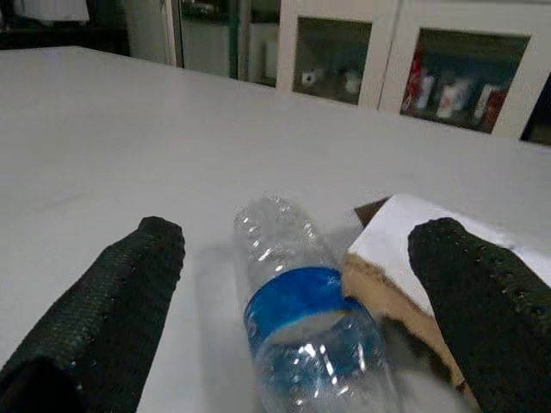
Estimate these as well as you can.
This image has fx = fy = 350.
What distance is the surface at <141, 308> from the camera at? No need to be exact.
The camera is 7 centimeters from the surface at <141, 308>.
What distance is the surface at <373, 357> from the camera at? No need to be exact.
The camera is 12 centimeters from the surface at <373, 357>.
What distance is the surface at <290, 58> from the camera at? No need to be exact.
The camera is 96 centimeters from the surface at <290, 58>.
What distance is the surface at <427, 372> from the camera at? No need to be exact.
The camera is 15 centimeters from the surface at <427, 372>.
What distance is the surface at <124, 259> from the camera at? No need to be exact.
The camera is 7 centimeters from the surface at <124, 259>.
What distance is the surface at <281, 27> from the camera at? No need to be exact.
The camera is 94 centimeters from the surface at <281, 27>.
